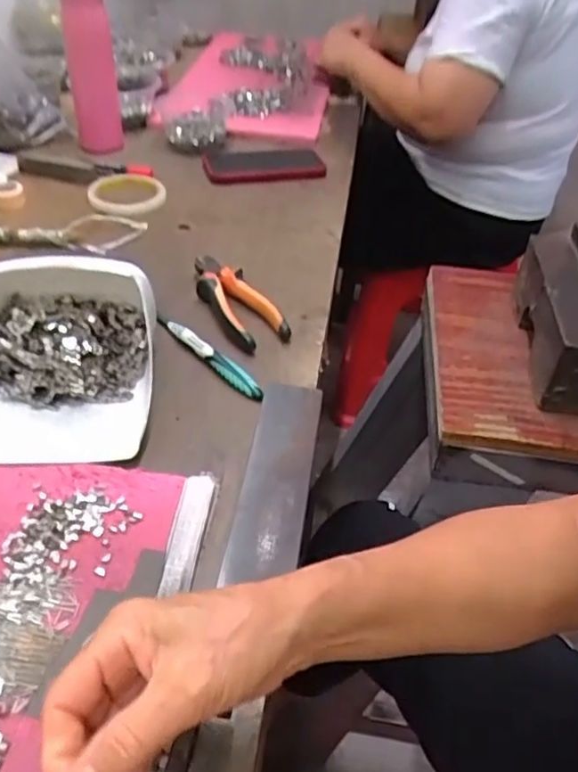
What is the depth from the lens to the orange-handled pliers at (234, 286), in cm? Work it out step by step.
Opposite edges: (203, 255), (284, 343)
Actual span parallel to the image plane: about 11.9 cm
Span in the image = sqrt((284 - 203)^2 + (343 - 255)^2) = 120 px
Focal length: about 640 px
Distance from the camera = focal length * actual span / span in the image = 640 * 11.9 / 120 = 63.5 cm
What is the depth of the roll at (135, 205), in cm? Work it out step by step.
Opposite edges: (87, 194), (166, 194)
Actual span parallel to the image plane: about 10.3 cm
Span in the image = 166 - 87 = 79 px
Distance from the camera = focal length * actual span / span in the image = 640 * 10.3 / 79 = 83.4 cm
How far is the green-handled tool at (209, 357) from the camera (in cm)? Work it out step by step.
Opposite edges: (159, 315), (262, 399)
Actual span parallel to the image plane: about 12.1 cm
Span in the image = sqrt((262 - 159)^2 + (399 - 315)^2) = 133 px
Distance from the camera = focal length * actual span / span in the image = 640 * 12.1 / 133 = 58.2 cm
